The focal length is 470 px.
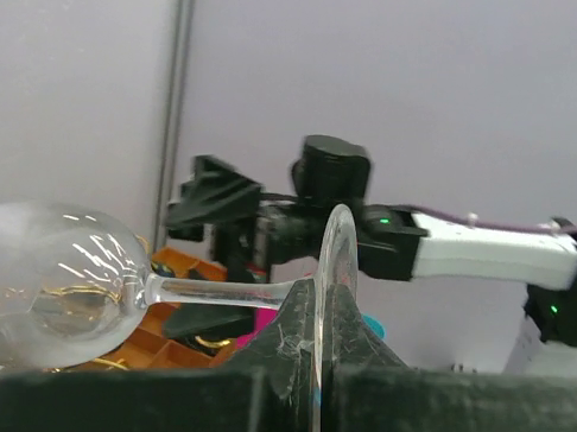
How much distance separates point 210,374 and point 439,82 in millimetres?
840

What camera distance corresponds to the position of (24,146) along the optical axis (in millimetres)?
688

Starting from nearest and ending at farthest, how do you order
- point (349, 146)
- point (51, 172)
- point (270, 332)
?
1. point (270, 332)
2. point (349, 146)
3. point (51, 172)

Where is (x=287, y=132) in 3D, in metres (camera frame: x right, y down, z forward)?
(0.000, -0.163, 0.920)

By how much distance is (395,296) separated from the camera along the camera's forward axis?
3.149 ft

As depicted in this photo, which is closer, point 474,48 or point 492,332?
point 474,48

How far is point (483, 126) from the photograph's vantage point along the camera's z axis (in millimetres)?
791

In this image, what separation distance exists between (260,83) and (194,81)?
14.3cm

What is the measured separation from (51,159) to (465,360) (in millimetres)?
871

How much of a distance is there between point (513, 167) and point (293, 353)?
2.690 feet

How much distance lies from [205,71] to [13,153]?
1.294ft

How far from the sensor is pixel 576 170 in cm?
76.2

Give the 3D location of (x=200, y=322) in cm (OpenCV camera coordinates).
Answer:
(-7.1, 8.6, 37.8)

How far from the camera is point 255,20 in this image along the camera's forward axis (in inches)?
34.22

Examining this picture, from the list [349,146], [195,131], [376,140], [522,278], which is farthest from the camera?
[195,131]

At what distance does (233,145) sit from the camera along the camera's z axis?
971mm

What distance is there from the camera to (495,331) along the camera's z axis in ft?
3.005

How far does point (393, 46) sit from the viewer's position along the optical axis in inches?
31.54

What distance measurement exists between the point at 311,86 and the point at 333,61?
0.060 m

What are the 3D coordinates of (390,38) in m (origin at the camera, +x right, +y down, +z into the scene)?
(0.175, -0.304, 0.798)

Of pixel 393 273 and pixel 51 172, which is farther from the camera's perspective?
pixel 51 172

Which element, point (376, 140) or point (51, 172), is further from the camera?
point (376, 140)

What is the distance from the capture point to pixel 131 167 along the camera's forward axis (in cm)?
93.9
